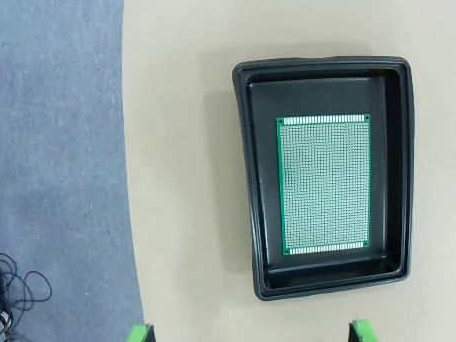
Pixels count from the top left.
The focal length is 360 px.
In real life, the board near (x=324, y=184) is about 0.119 metres long.
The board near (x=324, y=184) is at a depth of 0.300 metres.
